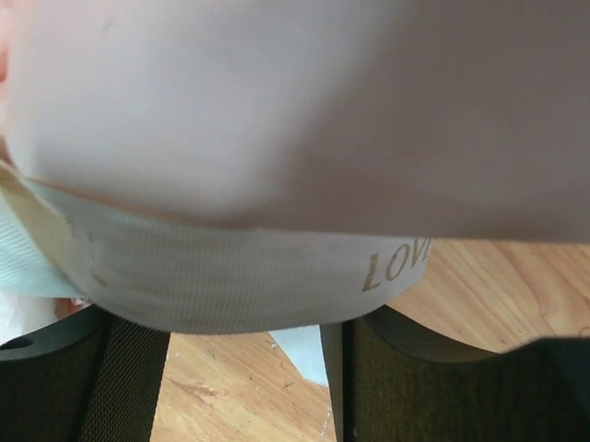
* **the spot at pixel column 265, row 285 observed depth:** 75 mm
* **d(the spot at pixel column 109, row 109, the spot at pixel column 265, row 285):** 41 mm
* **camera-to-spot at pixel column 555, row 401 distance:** 35 mm
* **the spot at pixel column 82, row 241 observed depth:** 73 mm
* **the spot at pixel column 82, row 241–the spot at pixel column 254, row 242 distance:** 34 mm
